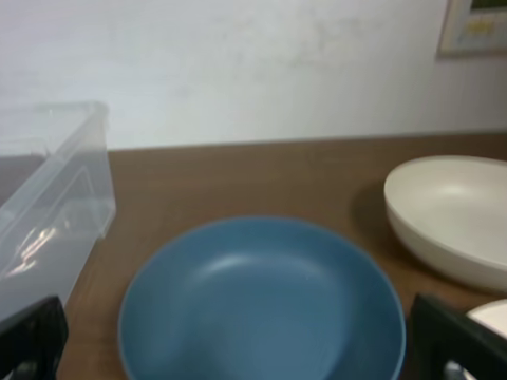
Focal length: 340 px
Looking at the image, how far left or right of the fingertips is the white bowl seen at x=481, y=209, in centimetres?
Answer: 29.5 centimetres right
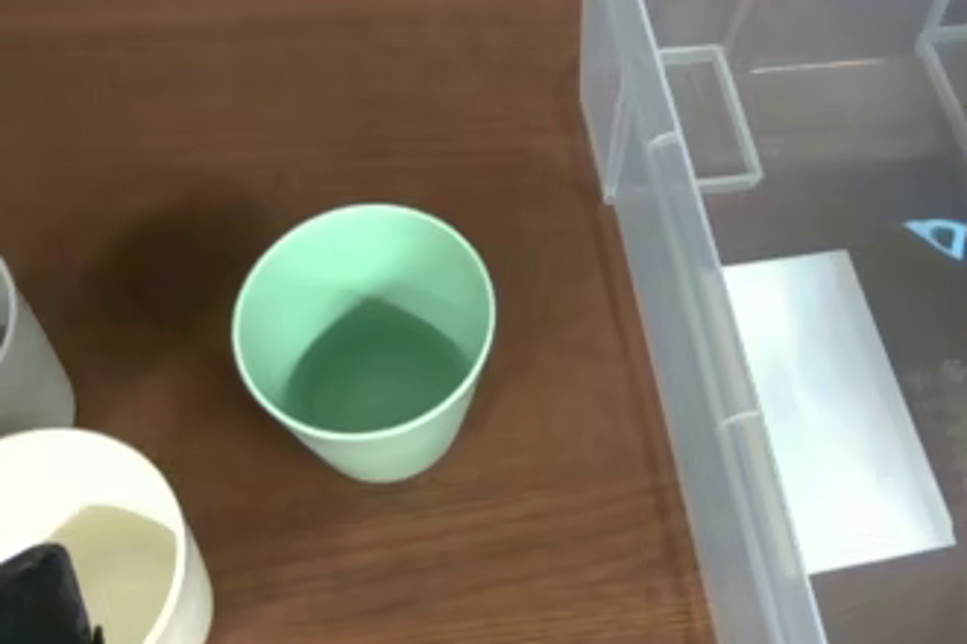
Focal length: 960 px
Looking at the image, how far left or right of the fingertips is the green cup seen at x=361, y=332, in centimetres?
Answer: 6.9 centimetres left
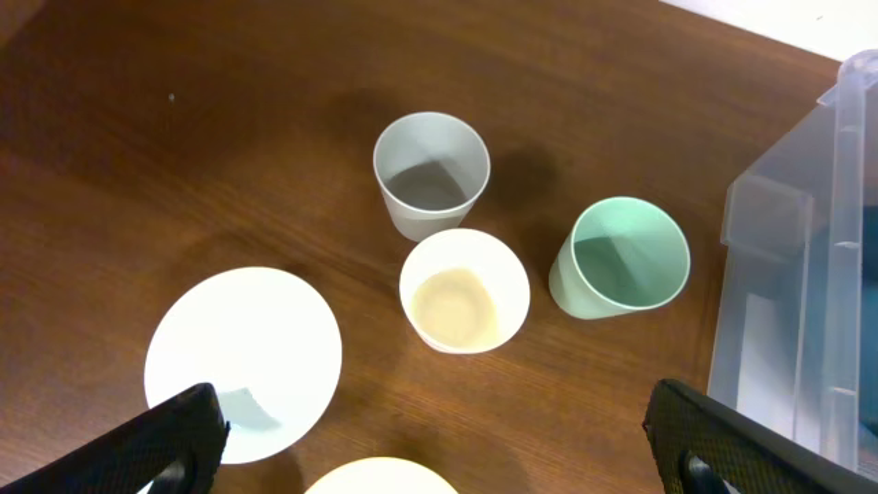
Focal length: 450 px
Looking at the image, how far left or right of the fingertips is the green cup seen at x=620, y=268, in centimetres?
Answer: 14.3 centimetres right
